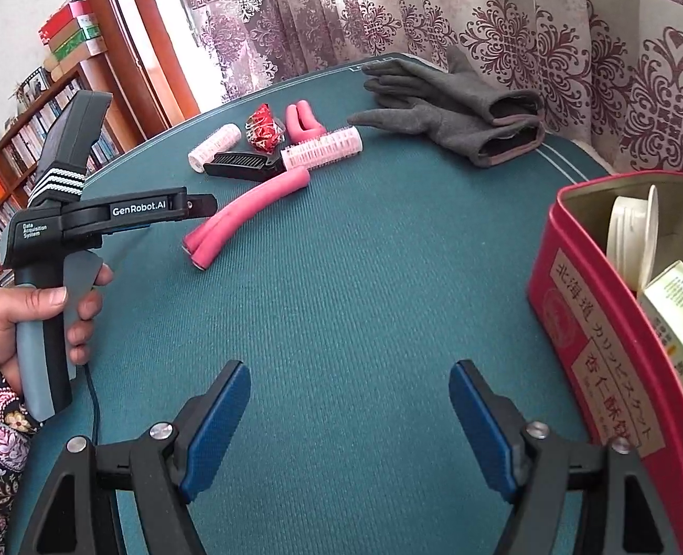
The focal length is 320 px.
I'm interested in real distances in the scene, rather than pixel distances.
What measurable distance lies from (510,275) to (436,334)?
5.7cm

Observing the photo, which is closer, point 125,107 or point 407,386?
point 407,386

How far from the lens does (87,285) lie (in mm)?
171

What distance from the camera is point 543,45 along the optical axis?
0.180 metres

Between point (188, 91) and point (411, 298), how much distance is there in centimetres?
256.7

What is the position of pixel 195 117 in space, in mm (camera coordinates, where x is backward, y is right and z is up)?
(-497, -269, 293)

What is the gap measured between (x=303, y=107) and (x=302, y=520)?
1.255 ft

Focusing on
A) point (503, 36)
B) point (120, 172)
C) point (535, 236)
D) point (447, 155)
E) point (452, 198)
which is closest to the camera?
point (535, 236)

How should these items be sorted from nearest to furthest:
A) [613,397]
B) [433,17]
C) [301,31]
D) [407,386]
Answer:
[613,397] → [407,386] → [433,17] → [301,31]

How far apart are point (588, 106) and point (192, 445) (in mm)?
341

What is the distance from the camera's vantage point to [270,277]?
0.681 ft

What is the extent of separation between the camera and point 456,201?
8.41 inches

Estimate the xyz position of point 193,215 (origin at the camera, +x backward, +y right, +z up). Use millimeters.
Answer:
(-228, -115, 48)

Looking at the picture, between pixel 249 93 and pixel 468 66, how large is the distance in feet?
1.307

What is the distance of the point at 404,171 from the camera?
249 millimetres

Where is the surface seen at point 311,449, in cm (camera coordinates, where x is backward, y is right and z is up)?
(-13.3, -1.4, -7.9)

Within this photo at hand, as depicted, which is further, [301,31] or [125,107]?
[125,107]

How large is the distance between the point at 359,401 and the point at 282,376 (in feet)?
0.142

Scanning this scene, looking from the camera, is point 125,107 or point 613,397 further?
point 125,107

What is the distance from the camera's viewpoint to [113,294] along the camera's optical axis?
244 millimetres

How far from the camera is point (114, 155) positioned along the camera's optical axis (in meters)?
1.141

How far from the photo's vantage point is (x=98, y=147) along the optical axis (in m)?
1.088

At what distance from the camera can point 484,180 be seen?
221mm
